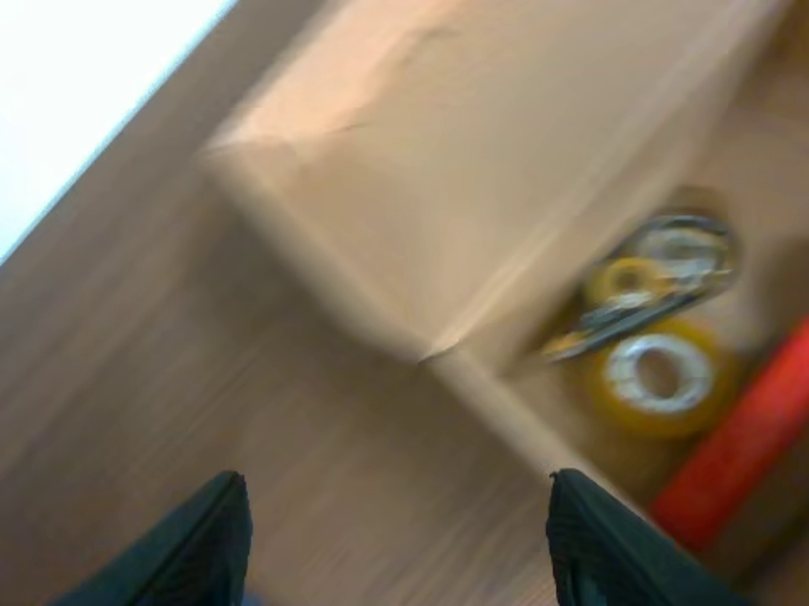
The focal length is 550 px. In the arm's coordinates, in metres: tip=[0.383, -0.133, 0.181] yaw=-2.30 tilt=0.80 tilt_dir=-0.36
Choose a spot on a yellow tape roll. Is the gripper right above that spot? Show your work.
Yellow tape roll: pixel (658, 376)
Going straight down, the gripper lands at: (539, 475)
Offset right in the image ≈ 0.058 m
Offset up in the image ≈ 0.043 m
Image right, in the arm's axes = (cos(yaw), sin(yaw)) = (cos(-2.30), sin(-2.30)) = (-0.666, -0.746)
Image up, in the arm's axes = (-sin(yaw), cos(yaw)) = (0.746, -0.666)
Move = offset right * image right + offset up * image up = 0.058 * (-0.666, -0.746) + 0.043 * (0.746, -0.666) = (-0.007, -0.072) m
New position = tip + move = (0.383, -0.133) + (-0.007, -0.072) = (0.376, -0.205) m
Length of the move = sqrt((-0.007)^2 + (-0.072)^2) = 0.072 m
Lined up (within 0.02 m)? 0.072 >= 0.02, so no
